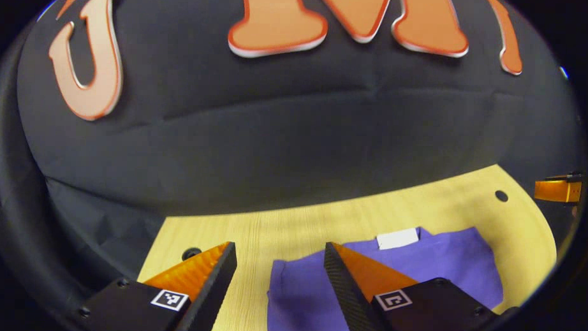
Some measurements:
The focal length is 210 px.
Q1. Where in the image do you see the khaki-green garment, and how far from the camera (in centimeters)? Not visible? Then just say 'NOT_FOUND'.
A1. NOT_FOUND

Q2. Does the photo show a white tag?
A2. Yes

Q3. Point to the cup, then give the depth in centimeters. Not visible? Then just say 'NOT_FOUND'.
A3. NOT_FOUND

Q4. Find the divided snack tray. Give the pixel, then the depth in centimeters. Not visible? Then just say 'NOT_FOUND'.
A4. NOT_FOUND

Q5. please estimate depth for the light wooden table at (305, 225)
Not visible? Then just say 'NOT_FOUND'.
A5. 40.9 centimeters

